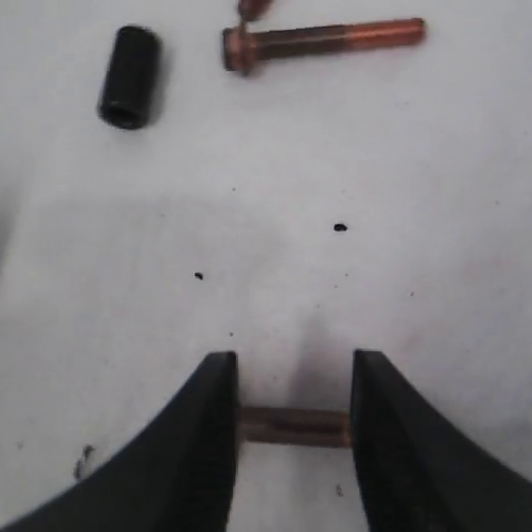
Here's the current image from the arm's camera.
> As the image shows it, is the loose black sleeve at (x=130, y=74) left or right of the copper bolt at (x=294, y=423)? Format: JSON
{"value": "left"}
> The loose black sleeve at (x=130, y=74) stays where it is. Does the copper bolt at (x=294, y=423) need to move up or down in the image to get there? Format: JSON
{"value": "up"}
